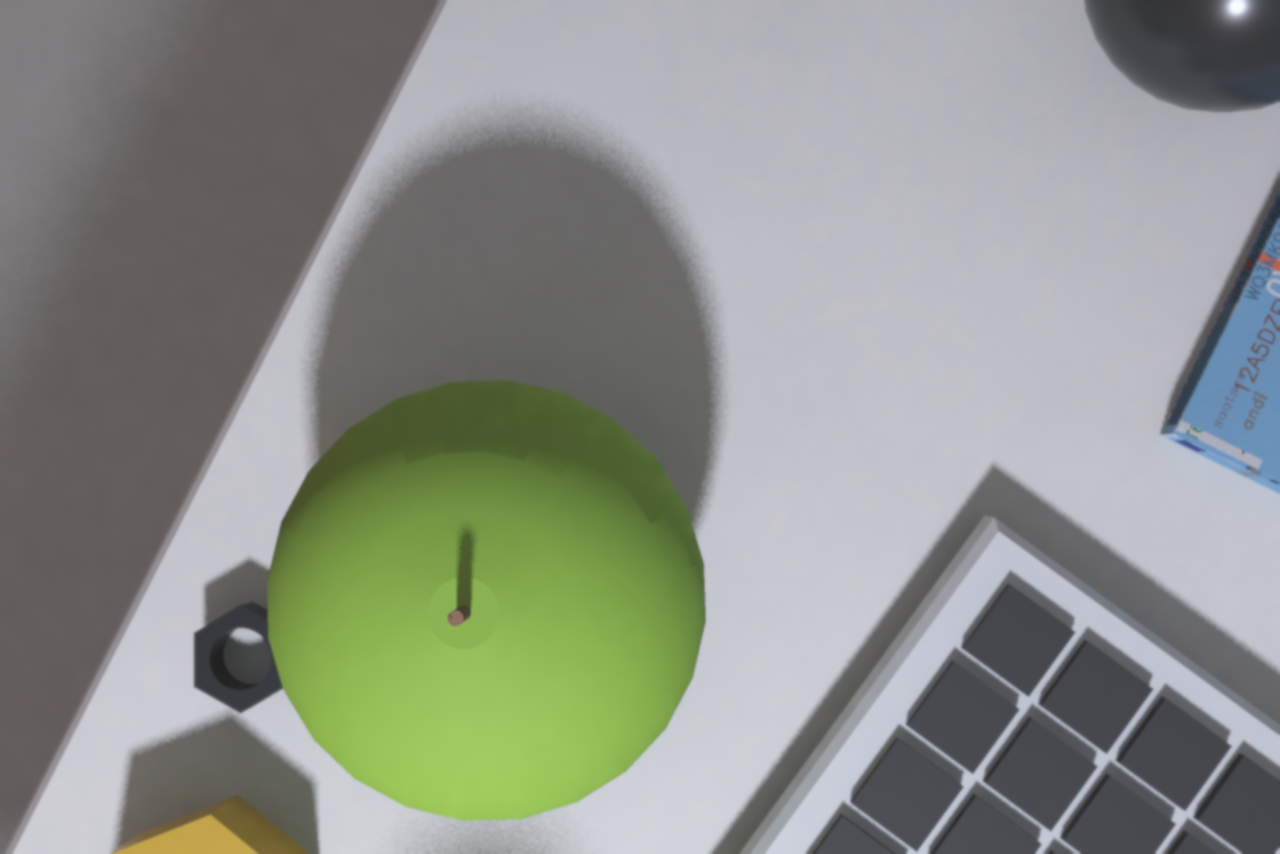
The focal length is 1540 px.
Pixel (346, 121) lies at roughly 110.4cm from the camera.
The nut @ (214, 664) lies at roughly 32.0cm from the camera.
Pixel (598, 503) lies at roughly 26.1cm from the camera.
